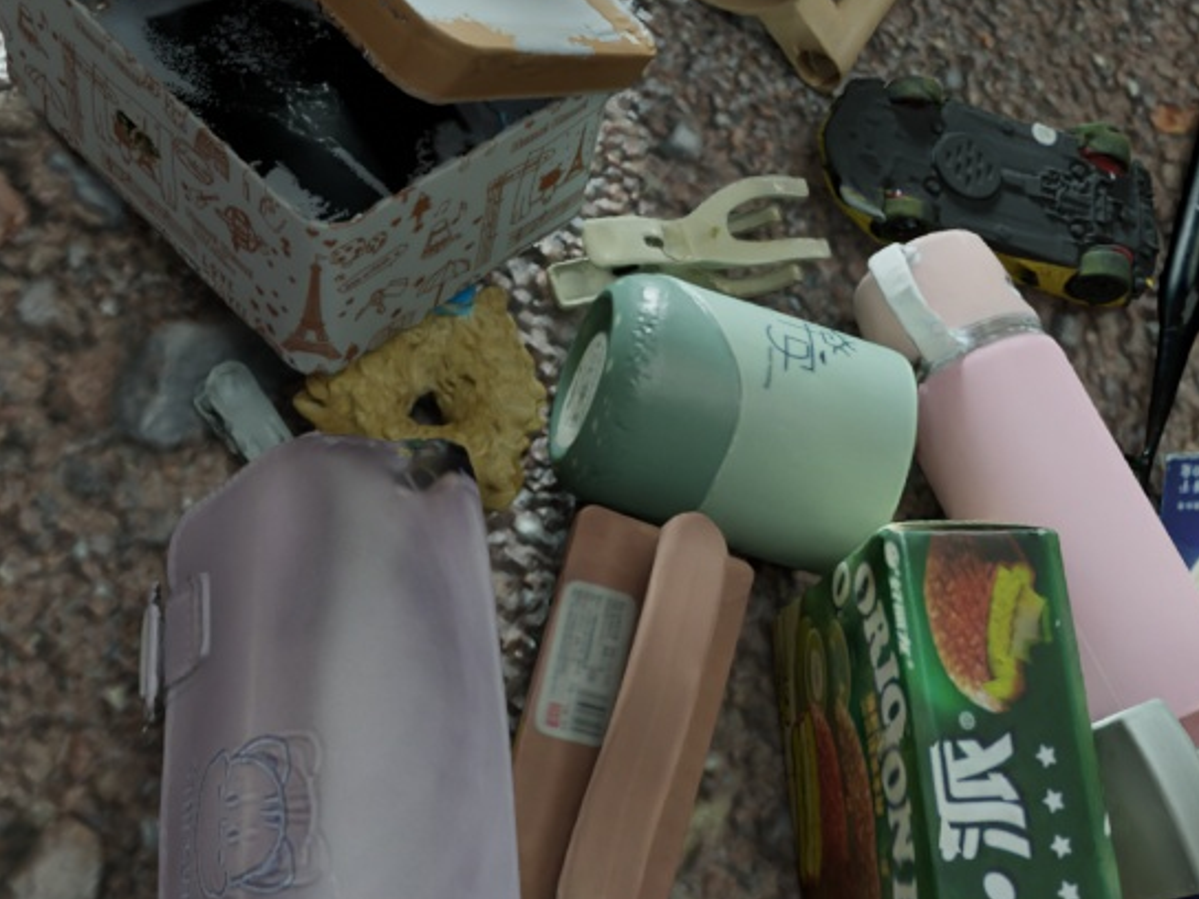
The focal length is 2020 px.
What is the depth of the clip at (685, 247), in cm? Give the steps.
Endpoints: (560, 308), (826, 240)
True span ≈ 10.1 cm
Apparent span = √((826 - 560)² + (308 - 240)²) = 275 px
Distance = focal length × true span / apparent span = 2020 × 10.1 / 275 = 74.2 cm
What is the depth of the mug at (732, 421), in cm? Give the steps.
Endpoints: (562, 368), (907, 480)
True span ≈ 12.5 cm
Apparent span = √((907 - 562)² + (480 - 368)²) = 363 px
Distance = focal length × true span / apparent span = 2020 × 12.5 / 363 = 69.6 cm
